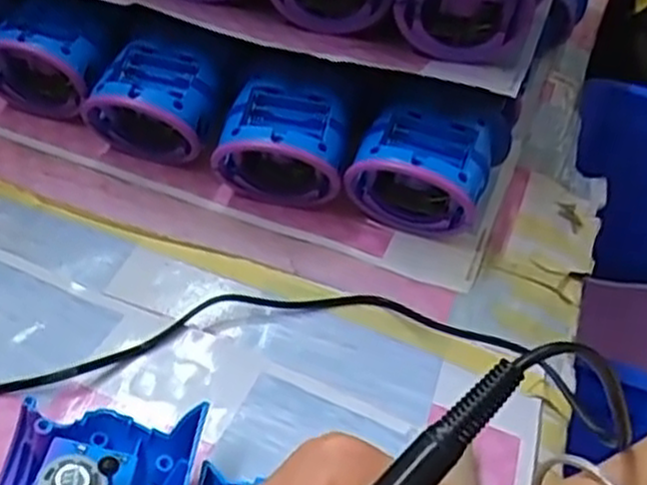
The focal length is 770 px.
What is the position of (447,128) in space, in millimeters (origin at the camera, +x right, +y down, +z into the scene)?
(78, -72, 493)

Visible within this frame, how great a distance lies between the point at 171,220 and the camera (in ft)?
1.586

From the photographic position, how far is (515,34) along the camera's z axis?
1.571 ft

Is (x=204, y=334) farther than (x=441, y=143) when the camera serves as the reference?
No

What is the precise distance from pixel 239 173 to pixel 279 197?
3.1cm

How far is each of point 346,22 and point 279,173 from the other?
0.110 metres

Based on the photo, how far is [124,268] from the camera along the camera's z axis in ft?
1.453

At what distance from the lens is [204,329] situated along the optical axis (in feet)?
1.379

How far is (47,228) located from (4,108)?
0.133 metres

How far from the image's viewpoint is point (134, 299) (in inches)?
16.82

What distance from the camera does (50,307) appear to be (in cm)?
41.4

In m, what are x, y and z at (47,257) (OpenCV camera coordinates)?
(-0.162, 0.009, 0.443)

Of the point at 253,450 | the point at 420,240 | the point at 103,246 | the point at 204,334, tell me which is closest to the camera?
the point at 253,450

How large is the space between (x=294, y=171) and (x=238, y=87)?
6.8 centimetres

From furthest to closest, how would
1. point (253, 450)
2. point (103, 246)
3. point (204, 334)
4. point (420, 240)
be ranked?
point (420, 240) > point (103, 246) > point (204, 334) > point (253, 450)

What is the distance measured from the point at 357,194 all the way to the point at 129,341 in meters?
0.176

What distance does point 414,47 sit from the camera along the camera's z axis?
49.4 centimetres

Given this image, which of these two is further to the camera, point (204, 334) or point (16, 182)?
point (16, 182)

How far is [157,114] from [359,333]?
0.608ft

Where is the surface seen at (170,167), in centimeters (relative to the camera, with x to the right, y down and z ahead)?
(-10.4, -5.1, 52.0)

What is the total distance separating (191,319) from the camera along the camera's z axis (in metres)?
0.422

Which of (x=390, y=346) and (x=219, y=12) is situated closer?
(x=390, y=346)

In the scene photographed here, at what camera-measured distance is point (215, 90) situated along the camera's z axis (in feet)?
1.642
